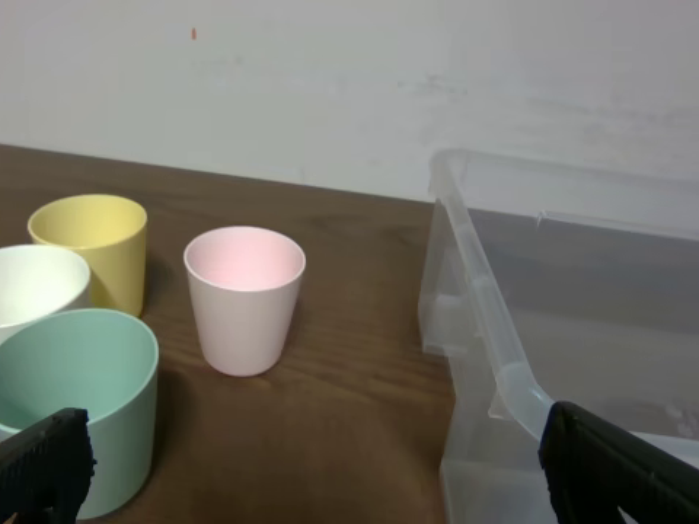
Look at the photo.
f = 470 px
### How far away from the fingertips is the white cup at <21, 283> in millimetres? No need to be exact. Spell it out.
Two hundred sixty-six millimetres

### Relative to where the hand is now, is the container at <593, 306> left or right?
Right

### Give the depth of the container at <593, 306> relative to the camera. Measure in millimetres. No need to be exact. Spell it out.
Four hundred twenty millimetres

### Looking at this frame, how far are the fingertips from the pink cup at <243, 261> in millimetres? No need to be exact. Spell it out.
Two hundred fifty-four millimetres

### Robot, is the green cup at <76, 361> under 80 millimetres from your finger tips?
Nope

